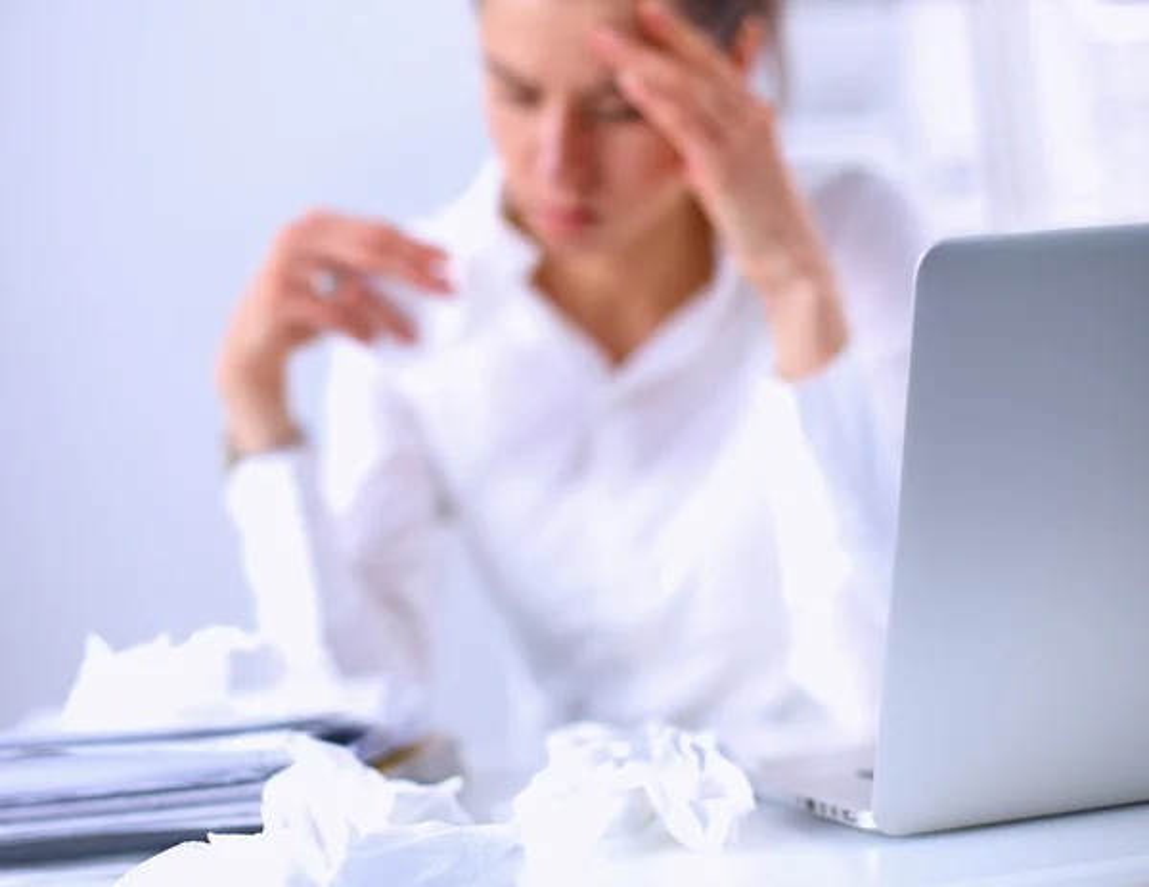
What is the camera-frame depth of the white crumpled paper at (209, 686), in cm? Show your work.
Edge pixels: (41, 718), (419, 710)
Physical span across the line of sight: about 17.6 cm
Span in the image = sqrt((419 - 41)^2 + (718 - 710)^2) = 378 px
Focal length: about 3160 px
Depth = focal length * physical span / span in the image = 3160 * 17.6 / 378 = 147.1 cm
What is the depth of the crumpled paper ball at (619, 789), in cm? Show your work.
Edge pixels: (512, 806), (754, 795)
Physical span across the line of sight: about 10.3 cm
Span in the image = sqrt((754 - 512)^2 + (806 - 795)^2) = 242 px
Depth = focal length * physical span / span in the image = 3160 * 10.3 / 242 = 134.5 cm
